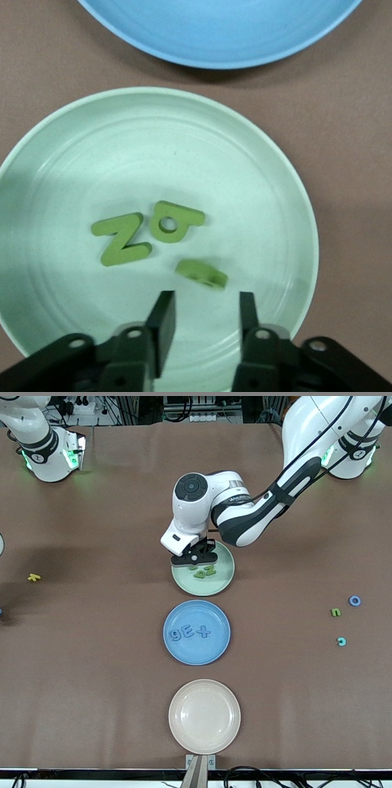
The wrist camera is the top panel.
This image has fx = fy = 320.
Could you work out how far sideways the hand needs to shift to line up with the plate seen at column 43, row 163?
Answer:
Left by 9.7 cm
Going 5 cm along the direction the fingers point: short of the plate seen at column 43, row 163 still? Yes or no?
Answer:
No
